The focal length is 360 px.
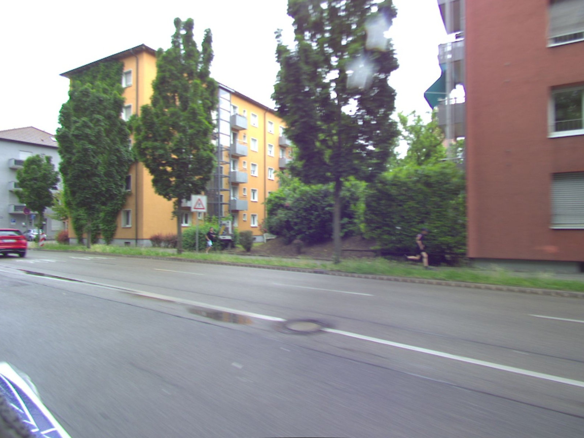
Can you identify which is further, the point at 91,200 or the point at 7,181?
the point at 7,181

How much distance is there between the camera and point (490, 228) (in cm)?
1161

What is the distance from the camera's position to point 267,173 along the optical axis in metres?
43.4

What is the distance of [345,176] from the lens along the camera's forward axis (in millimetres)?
12939

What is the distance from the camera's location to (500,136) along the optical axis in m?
11.5

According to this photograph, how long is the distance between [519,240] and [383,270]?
173 inches

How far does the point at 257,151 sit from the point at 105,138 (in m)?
18.0

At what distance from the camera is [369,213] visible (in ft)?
49.5

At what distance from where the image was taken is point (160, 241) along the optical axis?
92.4 ft

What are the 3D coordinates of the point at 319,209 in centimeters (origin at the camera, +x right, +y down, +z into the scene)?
(136, -47, 1782)

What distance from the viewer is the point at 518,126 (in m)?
11.3

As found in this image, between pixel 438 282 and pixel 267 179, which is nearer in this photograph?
pixel 438 282

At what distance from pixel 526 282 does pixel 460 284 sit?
5.00 feet

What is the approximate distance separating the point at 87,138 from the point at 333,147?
1832cm

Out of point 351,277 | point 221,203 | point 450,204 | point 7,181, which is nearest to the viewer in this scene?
point 351,277

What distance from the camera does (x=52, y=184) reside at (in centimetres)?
3023

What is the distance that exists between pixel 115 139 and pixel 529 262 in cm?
2579

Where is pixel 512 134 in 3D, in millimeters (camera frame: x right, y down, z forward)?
(7037, -2606, 11306)

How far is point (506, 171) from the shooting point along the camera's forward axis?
11.4 meters

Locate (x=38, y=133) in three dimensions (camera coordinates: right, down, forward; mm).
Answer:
(-37418, -12295, 55561)

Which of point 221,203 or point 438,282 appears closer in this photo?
point 438,282

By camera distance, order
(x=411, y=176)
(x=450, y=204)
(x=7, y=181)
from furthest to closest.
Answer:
1. (x=7, y=181)
2. (x=411, y=176)
3. (x=450, y=204)

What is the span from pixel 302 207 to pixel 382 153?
21.9ft
